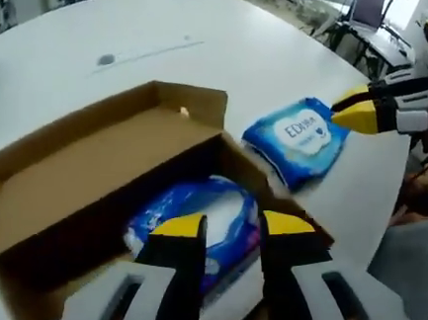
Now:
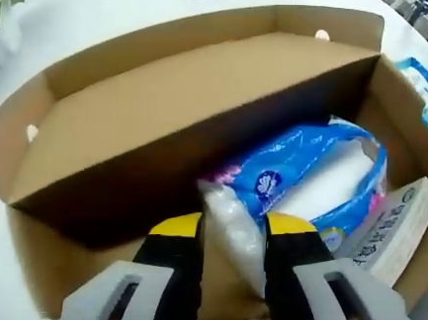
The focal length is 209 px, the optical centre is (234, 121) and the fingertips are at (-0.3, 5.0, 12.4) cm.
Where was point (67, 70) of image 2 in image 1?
[5, 160]
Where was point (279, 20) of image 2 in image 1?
[158, 95]
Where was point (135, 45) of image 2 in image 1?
[49, 136]
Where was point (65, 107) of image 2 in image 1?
[9, 188]
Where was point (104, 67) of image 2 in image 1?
[30, 155]
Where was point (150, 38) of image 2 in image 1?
[57, 130]
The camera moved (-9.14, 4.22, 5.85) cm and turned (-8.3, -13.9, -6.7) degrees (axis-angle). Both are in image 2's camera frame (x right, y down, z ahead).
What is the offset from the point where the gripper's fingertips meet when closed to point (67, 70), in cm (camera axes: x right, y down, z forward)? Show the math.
In image 1: (5, 160)
Lens distortion: too large to triangulate
Depth by eye ≈ 16.1 cm
Right of the camera ≈ -17.3 cm
Down from the camera ≈ -5.3 cm
From the fingertips = (right, down, depth) - fingertips = (-17.3, -5.3, 16.1) - (-0.3, 5.0, 12.4) = (-17.0, -10.3, 3.7) cm
Between the fingers? no
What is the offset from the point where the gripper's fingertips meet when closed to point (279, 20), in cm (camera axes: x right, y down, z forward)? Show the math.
In image 1: (158, 95)
Lens distortion: too large to triangulate
Depth by eye ≈ 25.3 cm
Right of the camera ≈ 6.0 cm
Down from the camera ≈ -13.7 cm
From the fingertips = (right, down, depth) - fingertips = (6.0, -13.7, 25.3) - (-0.3, 5.0, 12.4) = (6.3, -18.7, 12.9) cm
Between the fingers? no
